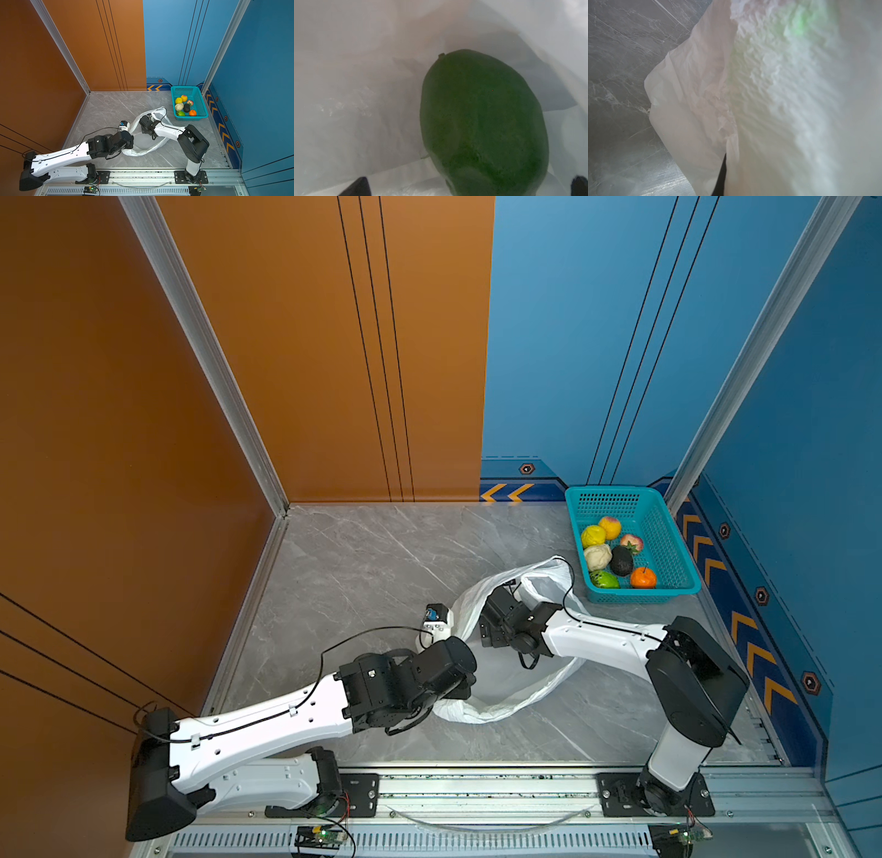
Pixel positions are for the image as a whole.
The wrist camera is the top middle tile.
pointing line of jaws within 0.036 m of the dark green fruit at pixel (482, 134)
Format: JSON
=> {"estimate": true}
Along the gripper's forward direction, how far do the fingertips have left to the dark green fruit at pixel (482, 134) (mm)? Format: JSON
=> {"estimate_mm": 13}
